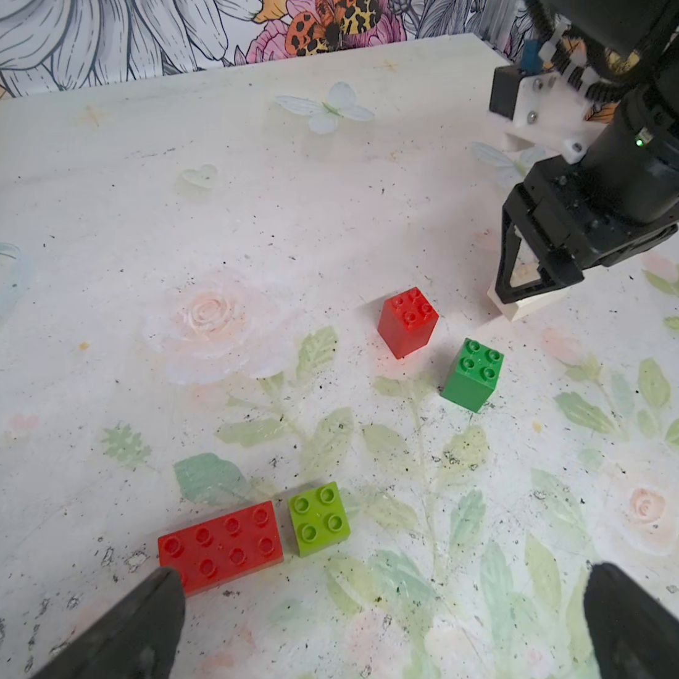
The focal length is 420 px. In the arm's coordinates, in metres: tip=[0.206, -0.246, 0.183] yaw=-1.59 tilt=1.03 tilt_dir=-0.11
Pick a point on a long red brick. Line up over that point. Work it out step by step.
Long red brick: pixel (221, 545)
Going straight down, the gripper lands at: (342, 615)
Gap right in the picture ≈ -0.071 m
Gap up in the picture ≈ 0.031 m
Picture right, in the arm's axes = (cos(yaw), sin(yaw)) = (cos(-1.59), sin(-1.59)) = (-0.019, -1.000)
Picture up, in the arm's axes = (-sin(yaw), cos(yaw)) = (1.000, -0.019)
Move = gap right × picture right + gap up × picture up = -0.071 × (-0.019, -1.000) + 0.031 × (1.000, -0.019) = (0.032, 0.070) m
Target = tip + move = (0.206, -0.246) + (0.032, 0.070) = (0.238, -0.176) m
Distance to move = √(0.032² + 0.070²) = 0.077 m
Lined up before the move (within 0.02 m)? 0.077 ≥ 0.02, so no
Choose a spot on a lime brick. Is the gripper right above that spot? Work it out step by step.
Lime brick: pixel (320, 519)
Going straight down, the gripper lands at: (342, 615)
Gap right in the picture ≈ -0.018 m
Gap up in the picture ≈ 0.045 m
Picture right, in the arm's axes = (cos(yaw), sin(yaw)) = (cos(-1.59), sin(-1.59)) = (-0.019, -1.000)
Picture up, in the arm's axes = (-sin(yaw), cos(yaw)) = (1.000, -0.019)
Move = gap right × picture right + gap up × picture up = -0.018 × (-0.019, -1.000) + 0.045 × (1.000, -0.019) = (0.045, 0.017) m
Target = tip + move = (0.206, -0.246) + (0.045, 0.017) = (0.251, -0.229) m
Distance to move = √(0.045² + 0.017²) = 0.048 m
Lined up (within 0.02 m)? 0.048 ≥ 0.02, so no
